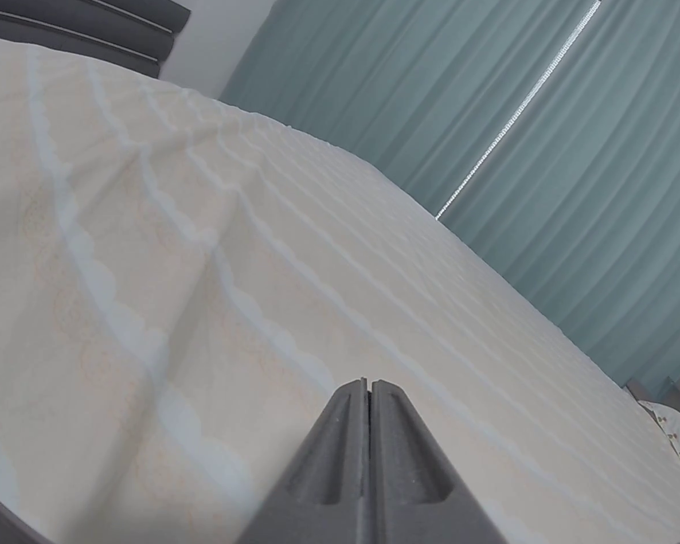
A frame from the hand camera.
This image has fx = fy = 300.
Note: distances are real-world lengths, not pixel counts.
From the spot at pixel column 542, row 56 to the spot at pixel column 589, row 75 it is 0.242 metres.
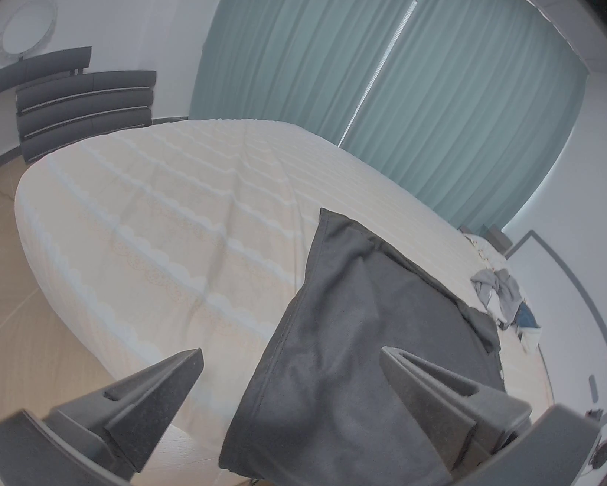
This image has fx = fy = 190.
From the spot at pixel column 424, row 313 to the spot at pixel column 388, row 191 it is 0.709 metres.
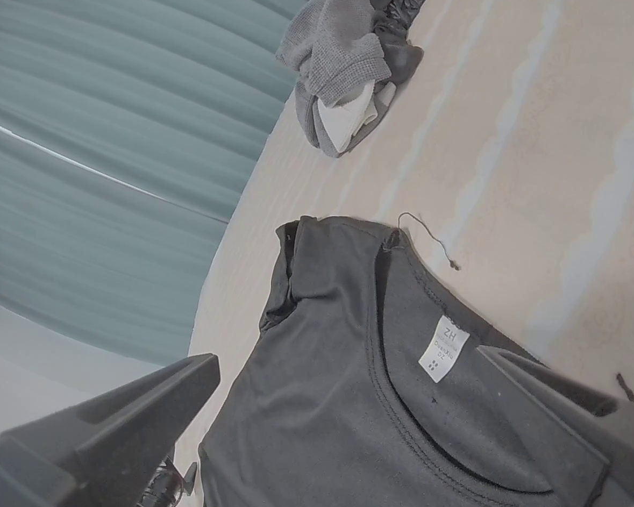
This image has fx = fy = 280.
From the spot at pixel column 169, row 259 to the spot at pixel column 108, row 158 it is 0.779 metres.
